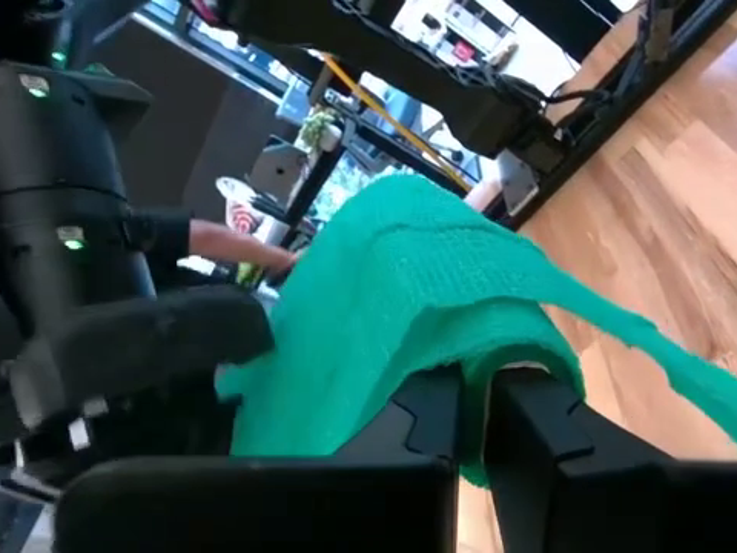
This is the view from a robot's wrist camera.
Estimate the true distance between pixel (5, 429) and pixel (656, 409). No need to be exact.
About 389 mm
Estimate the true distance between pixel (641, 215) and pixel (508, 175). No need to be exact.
About 238 mm
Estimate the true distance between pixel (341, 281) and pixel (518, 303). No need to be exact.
About 50 mm
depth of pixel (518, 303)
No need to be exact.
About 97 mm
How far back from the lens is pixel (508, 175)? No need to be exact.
About 672 mm
